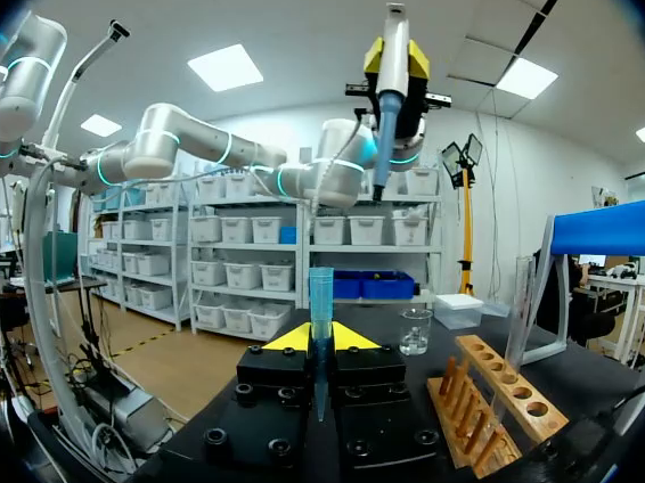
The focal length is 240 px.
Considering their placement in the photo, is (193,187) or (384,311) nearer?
(384,311)

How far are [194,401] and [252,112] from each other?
308.3 centimetres

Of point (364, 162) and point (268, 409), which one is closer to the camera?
point (268, 409)

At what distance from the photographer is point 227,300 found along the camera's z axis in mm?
2333

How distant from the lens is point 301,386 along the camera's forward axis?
73mm

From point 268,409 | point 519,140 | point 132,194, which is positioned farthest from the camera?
point 132,194

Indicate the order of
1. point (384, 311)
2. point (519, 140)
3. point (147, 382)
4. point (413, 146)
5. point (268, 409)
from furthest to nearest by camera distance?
point (519, 140), point (147, 382), point (384, 311), point (413, 146), point (268, 409)

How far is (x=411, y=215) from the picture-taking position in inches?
69.13

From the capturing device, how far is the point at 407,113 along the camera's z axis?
265 millimetres

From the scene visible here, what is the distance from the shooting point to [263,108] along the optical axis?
8.618ft

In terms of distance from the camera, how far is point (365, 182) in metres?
2.03

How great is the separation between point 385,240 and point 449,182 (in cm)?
100.4

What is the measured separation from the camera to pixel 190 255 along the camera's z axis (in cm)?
214.7

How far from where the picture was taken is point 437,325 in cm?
57.0

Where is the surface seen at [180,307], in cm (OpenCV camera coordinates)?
(-156.8, 72.9, 226.3)

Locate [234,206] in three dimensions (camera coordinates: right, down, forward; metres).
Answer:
(-0.938, -0.368, 2.423)

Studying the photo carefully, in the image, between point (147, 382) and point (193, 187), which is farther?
point (193, 187)

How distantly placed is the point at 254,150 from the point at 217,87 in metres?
2.12

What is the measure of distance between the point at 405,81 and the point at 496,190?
112.18 inches

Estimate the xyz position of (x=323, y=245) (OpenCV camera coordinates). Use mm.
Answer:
(5, 32, 1986)

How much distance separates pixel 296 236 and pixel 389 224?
2.832 ft

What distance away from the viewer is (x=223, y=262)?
7.402 feet

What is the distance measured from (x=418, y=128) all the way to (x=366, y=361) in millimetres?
328
